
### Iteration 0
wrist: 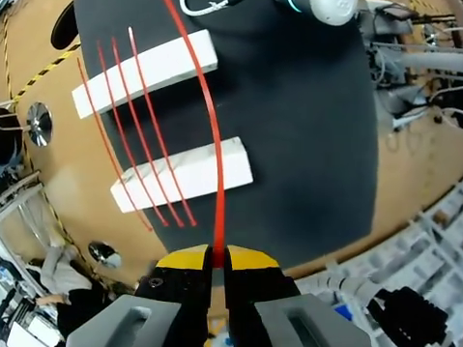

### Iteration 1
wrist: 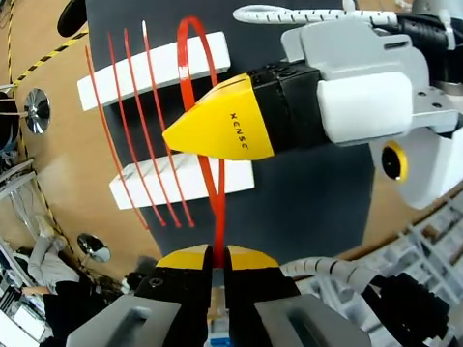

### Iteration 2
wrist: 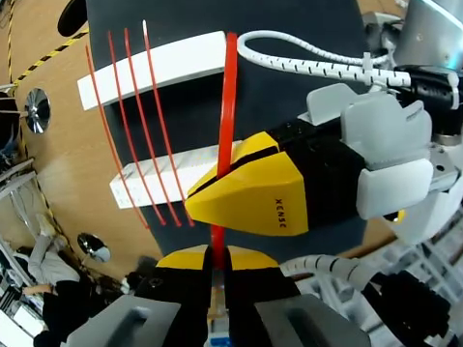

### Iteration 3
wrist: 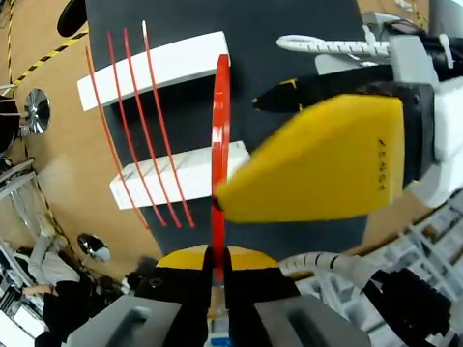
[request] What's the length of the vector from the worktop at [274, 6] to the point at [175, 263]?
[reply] Around 19.5 inches.
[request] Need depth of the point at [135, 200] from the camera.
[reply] Somewhere near 14.7 inches.
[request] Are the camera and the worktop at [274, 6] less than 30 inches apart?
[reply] yes
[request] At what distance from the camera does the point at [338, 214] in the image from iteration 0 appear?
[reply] Roughly 22.2 inches.
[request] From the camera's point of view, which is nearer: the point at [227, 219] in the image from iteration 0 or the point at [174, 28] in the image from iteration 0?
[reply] The point at [174, 28] in the image from iteration 0 sits closer.
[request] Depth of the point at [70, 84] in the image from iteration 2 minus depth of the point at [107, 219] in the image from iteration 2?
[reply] -16.6 inches.
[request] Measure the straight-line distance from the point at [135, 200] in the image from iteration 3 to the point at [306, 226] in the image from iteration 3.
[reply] My estimate is 18.5 inches.
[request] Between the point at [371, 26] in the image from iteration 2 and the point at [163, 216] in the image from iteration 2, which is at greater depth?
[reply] It's the point at [371, 26] in the image from iteration 2.
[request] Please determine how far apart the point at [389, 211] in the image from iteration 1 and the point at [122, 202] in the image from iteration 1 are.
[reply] I'd say 91.3 inches.
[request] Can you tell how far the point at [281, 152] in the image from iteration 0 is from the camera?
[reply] 18.7 inches or so.
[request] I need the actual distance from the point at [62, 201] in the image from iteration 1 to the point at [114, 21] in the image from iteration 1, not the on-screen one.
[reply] It comes to 66.3 inches.
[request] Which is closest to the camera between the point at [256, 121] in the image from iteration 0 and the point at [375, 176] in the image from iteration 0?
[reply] It's the point at [256, 121] in the image from iteration 0.
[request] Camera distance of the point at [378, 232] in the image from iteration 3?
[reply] Estimated at 69.6 inches.
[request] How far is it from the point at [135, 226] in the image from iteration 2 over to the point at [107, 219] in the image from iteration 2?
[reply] ~9.9 inches
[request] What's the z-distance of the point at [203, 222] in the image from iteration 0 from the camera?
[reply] About 21.1 inches from the camera.
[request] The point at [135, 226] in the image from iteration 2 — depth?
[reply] The point at [135, 226] in the image from iteration 2 sits about 56.2 inches away.
